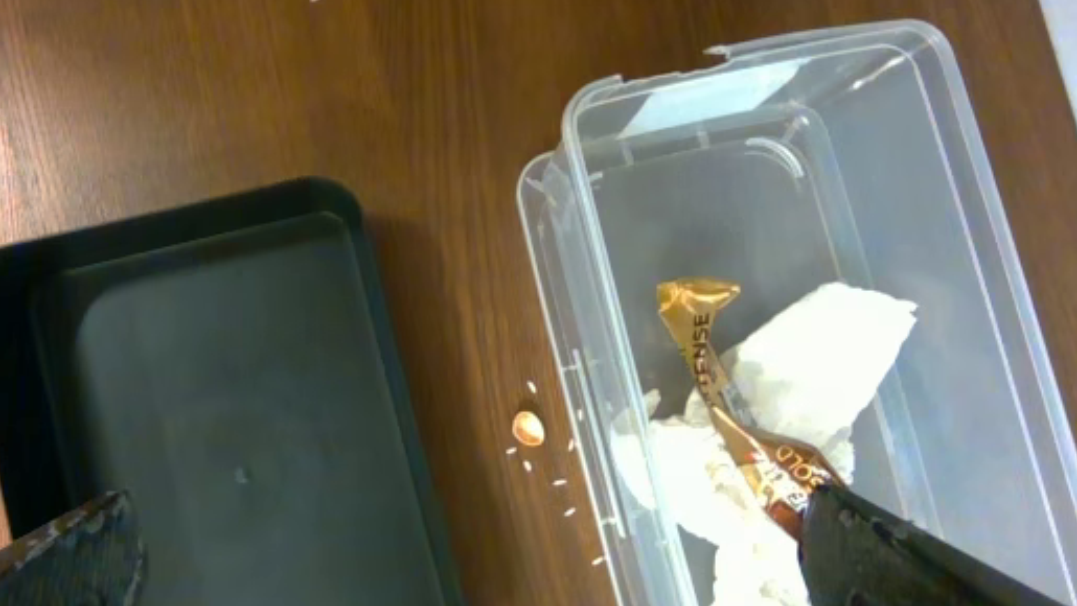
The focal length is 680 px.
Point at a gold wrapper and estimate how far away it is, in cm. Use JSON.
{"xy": [785, 469], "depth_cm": 33.5}
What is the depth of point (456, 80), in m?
0.387
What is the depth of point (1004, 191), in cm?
42.6
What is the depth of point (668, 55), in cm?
40.6
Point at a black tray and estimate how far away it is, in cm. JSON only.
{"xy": [180, 337], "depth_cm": 35.2}
